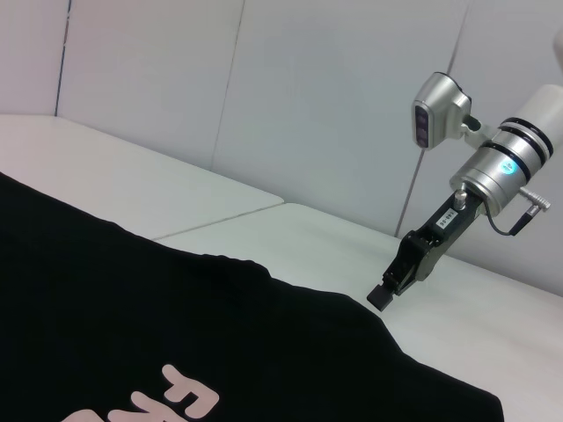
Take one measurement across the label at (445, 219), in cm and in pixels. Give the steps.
Actual size: about 2.2 cm
Endpoints: (439, 226), (454, 210)
Size in pixels = sqrt((454 - 439)^2 + (226 - 210)^2) = 22 px
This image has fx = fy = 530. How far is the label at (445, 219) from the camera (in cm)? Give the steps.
Depth = focal length * actual size / size in pixels = 530 * 2.2 / 22 = 53.0 cm
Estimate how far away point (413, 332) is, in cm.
54.7
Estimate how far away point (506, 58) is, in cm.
78.9
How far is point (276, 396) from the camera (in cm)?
38.2
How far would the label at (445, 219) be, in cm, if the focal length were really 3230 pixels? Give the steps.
Depth = focal length * actual size / size in pixels = 3230 * 2.2 / 22 = 323.0 cm
